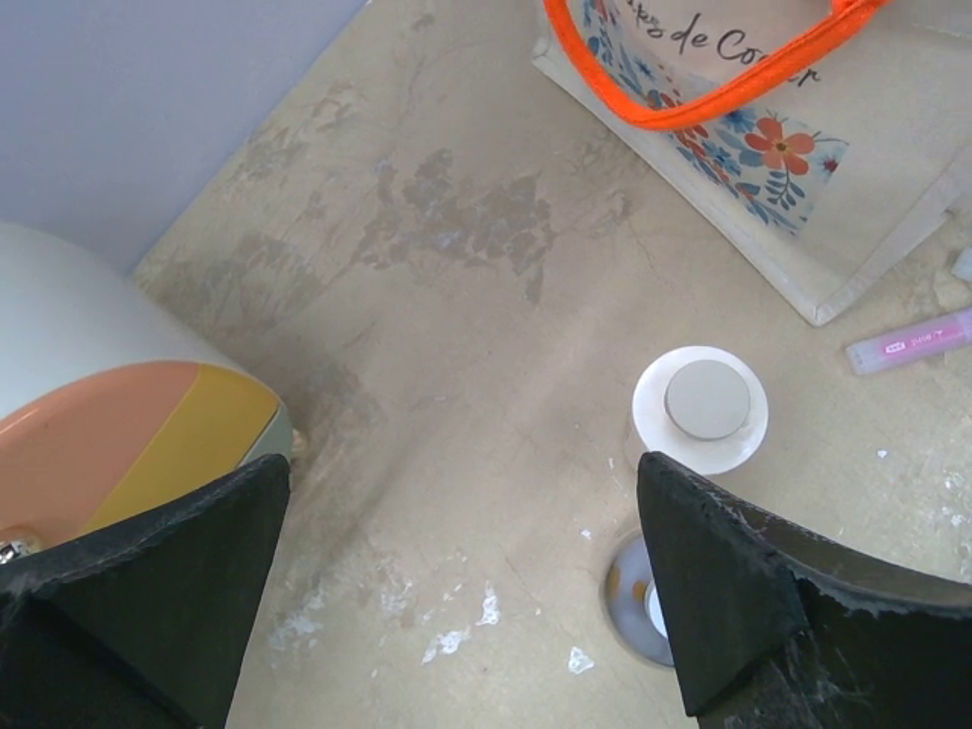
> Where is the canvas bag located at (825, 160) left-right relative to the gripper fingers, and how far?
19.6 cm to the right
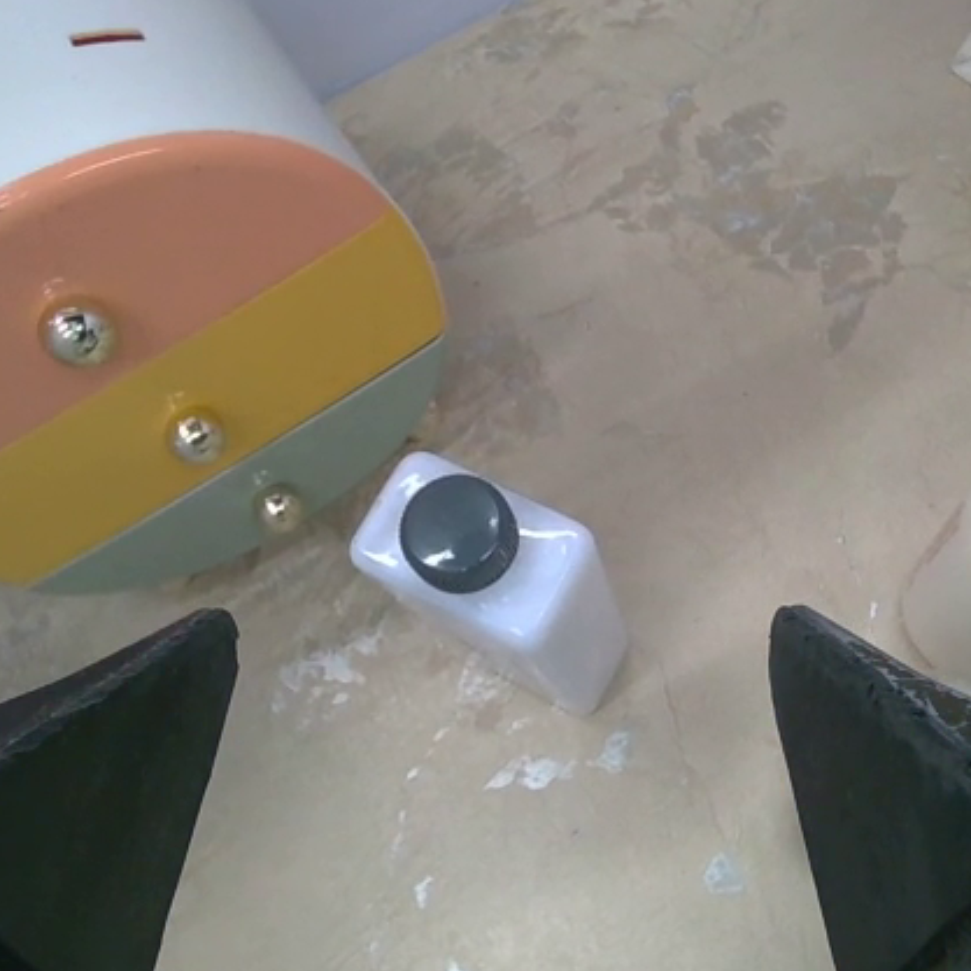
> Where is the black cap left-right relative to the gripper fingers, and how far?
1.9 cm to the left
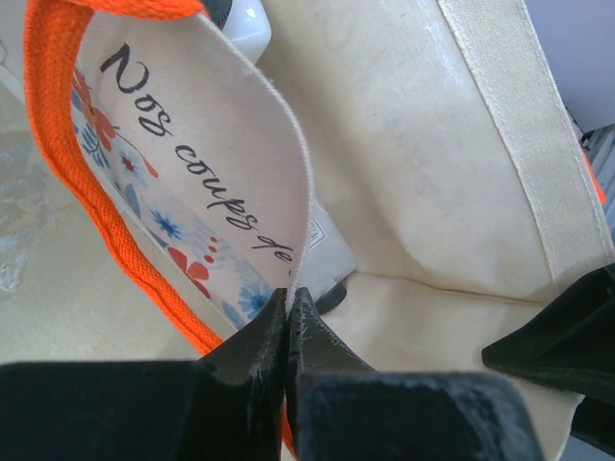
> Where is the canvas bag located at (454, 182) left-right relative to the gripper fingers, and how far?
9.2 cm to the right
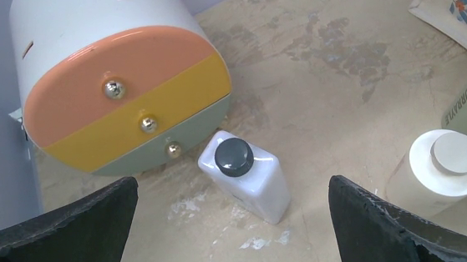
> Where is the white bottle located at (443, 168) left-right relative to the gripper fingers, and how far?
18.3 cm to the right
